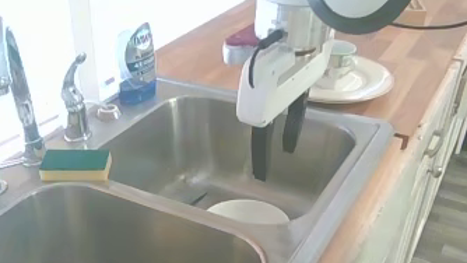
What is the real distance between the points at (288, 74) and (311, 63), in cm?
6.4
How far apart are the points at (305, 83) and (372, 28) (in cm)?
19.7
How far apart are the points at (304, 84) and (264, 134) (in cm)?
8.9
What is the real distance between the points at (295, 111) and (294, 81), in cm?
8.6
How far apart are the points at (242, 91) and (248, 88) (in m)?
0.008
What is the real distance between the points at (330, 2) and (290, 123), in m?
0.277
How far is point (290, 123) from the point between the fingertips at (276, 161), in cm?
5.7
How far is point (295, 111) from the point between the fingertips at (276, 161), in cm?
7.3
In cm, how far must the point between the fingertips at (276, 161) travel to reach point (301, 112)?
7.4
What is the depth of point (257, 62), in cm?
59.6
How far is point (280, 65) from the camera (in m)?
0.613
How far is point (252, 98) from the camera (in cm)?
61.2
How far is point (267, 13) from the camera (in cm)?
61.7
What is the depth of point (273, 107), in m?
0.635
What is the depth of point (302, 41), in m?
0.619
